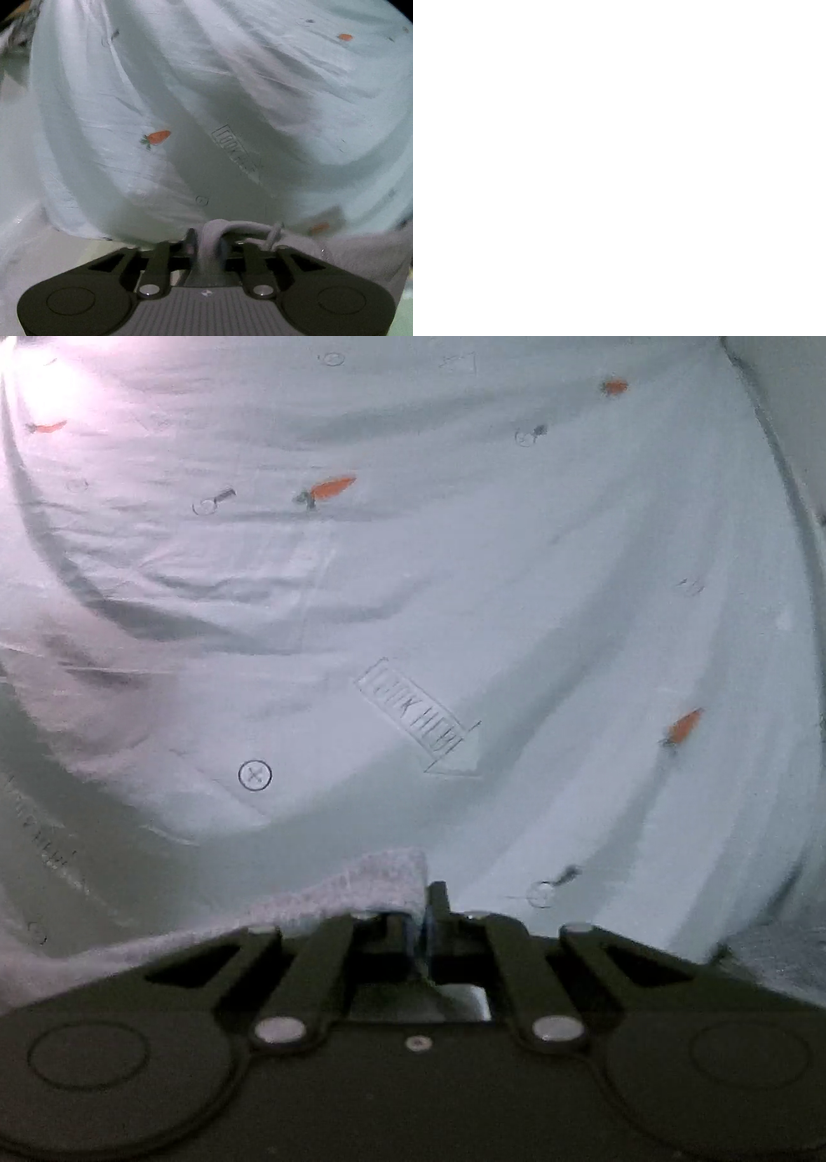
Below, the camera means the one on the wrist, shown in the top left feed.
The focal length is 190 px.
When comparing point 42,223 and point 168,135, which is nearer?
point 168,135

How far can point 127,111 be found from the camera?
344 millimetres

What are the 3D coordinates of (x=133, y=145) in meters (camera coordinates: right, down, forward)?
(-0.146, -0.086, 0.361)

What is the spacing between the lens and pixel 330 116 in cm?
34.2

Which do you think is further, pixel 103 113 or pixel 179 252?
pixel 103 113

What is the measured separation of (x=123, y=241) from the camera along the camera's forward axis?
538 millimetres

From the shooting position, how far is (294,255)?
84mm

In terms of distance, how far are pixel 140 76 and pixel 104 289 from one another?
36.8 centimetres

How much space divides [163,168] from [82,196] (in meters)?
0.226

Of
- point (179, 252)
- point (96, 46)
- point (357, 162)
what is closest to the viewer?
point (179, 252)

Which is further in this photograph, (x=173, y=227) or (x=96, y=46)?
(x=173, y=227)

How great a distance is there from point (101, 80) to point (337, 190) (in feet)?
2.101

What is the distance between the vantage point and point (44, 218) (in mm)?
464

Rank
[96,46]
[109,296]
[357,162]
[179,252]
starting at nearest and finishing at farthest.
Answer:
[109,296], [179,252], [96,46], [357,162]

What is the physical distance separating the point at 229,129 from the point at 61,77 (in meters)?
0.388

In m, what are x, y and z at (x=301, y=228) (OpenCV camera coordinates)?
(0.281, 0.119, 0.524)

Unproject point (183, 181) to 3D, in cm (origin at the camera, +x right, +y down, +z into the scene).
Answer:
(-5.0, -1.5, 42.1)

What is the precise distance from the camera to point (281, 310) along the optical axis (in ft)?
0.161

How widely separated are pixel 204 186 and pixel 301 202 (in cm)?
26.4

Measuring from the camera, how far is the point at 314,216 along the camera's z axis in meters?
0.504

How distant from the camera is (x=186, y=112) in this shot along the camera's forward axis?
14.02 inches

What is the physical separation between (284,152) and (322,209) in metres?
0.238

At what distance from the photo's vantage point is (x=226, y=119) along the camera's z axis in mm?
363
